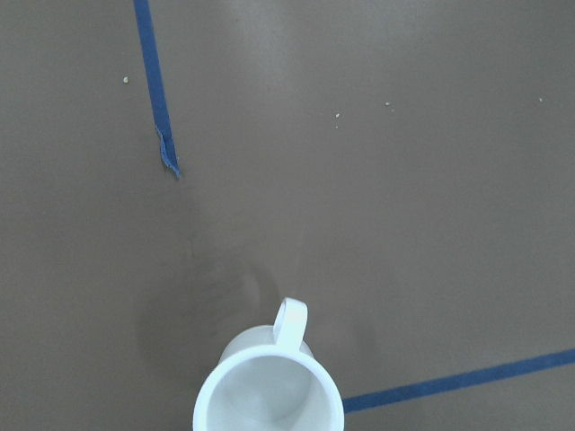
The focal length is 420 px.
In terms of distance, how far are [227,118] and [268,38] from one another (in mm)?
63

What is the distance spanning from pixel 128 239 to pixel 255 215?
0.085 metres

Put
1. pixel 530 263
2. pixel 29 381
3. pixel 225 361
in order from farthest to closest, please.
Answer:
pixel 530 263 → pixel 29 381 → pixel 225 361

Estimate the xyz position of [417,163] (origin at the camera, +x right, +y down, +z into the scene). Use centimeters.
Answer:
(9.0, -3.7, 29.0)

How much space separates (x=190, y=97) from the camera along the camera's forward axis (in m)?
0.282

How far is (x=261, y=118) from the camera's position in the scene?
284 mm

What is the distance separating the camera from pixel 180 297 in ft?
0.911

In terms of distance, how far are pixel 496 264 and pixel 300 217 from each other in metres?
0.141

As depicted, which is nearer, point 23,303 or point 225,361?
point 225,361

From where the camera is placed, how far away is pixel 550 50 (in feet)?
0.979

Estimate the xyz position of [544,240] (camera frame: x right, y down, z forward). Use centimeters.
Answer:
(18.2, 1.6, 29.4)

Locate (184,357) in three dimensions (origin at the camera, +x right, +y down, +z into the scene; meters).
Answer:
(-0.068, 0.093, 0.277)

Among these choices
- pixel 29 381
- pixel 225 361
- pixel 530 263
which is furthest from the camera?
pixel 530 263

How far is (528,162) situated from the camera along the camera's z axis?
29.5cm

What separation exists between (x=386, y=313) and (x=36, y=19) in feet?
1.013

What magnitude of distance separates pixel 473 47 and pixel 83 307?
0.322 metres

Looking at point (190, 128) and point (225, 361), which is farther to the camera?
point (190, 128)

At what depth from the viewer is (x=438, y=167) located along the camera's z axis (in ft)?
0.956

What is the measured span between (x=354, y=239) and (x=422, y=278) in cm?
5.5

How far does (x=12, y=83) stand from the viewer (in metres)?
0.275

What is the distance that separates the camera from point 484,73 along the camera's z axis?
0.295 metres

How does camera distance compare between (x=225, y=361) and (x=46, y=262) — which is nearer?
(x=225, y=361)

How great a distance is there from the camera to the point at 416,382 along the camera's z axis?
286 millimetres
